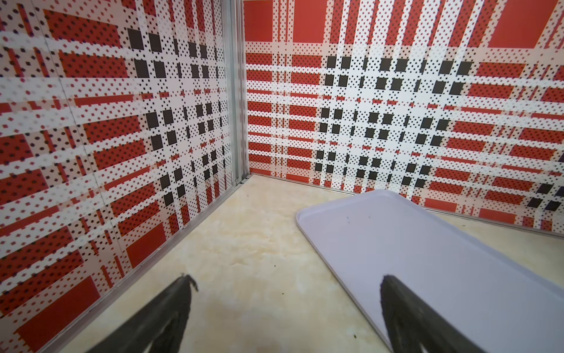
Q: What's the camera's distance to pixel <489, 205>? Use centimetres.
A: I'd estimate 45.7 cm.
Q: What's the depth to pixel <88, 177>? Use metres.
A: About 0.247 m from the camera.
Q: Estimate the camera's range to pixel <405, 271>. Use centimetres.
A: The camera is 29.2 cm from pixel <405, 271>.
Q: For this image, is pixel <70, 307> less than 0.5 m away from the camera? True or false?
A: True.
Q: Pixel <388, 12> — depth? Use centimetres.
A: Looks like 37.4 cm.
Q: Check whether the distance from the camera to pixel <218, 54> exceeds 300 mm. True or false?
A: True.
